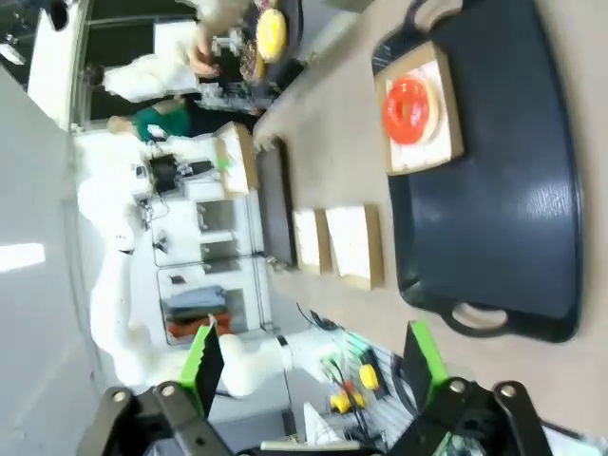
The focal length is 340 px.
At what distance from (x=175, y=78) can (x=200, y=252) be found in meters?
2.485

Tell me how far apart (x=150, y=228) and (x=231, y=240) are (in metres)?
1.031

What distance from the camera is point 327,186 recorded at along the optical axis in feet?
2.393

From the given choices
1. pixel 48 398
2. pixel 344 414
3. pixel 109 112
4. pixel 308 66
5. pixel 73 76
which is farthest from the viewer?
pixel 109 112

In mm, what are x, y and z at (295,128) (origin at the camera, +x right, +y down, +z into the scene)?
(-32, -271, 844)

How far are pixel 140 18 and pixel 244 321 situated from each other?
4214mm

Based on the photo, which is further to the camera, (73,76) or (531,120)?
(73,76)

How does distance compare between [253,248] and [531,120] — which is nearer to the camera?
[531,120]

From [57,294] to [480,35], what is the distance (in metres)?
3.677

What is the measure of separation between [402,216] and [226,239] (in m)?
3.958

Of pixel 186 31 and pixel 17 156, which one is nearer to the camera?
pixel 17 156

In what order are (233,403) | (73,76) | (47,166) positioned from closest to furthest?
(47,166), (73,76), (233,403)

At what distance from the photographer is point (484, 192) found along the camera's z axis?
35.1cm

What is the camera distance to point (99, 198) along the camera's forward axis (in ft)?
2.182

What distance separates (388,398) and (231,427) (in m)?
4.127

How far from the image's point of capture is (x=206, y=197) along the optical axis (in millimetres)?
4167

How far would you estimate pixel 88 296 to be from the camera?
349.6cm

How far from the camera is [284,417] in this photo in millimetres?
4389

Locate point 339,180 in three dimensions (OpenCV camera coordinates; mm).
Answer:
(61, -110, 672)

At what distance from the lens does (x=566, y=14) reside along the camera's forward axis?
0.681 feet

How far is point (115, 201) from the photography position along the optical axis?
0.668 meters

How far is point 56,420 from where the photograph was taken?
1.999 metres

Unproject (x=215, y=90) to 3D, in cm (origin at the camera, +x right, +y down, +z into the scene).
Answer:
(-85.8, -133.0, 289.8)
